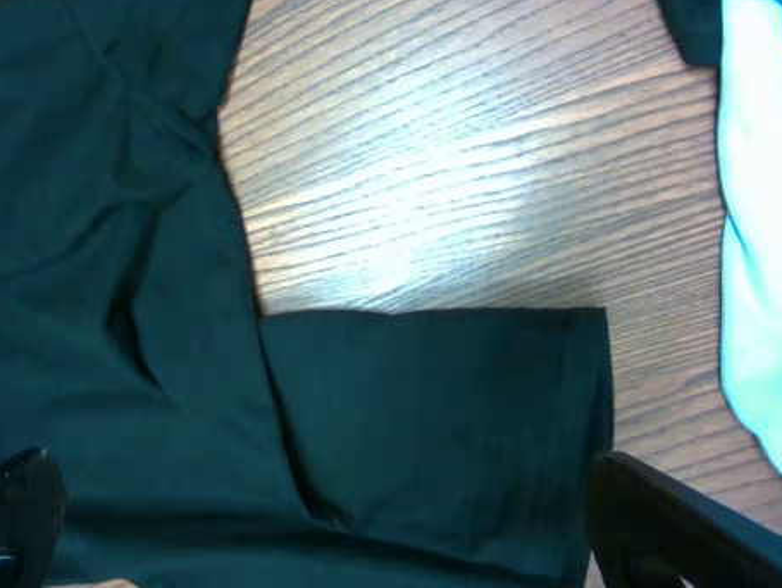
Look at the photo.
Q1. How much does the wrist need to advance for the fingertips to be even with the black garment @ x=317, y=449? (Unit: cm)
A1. about 20 cm

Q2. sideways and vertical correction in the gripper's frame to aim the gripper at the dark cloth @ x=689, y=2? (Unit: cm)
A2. right 19 cm; up 8 cm

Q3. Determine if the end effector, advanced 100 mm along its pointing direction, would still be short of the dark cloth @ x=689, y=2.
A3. yep

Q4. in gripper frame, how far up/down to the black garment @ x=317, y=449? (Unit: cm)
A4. down 17 cm

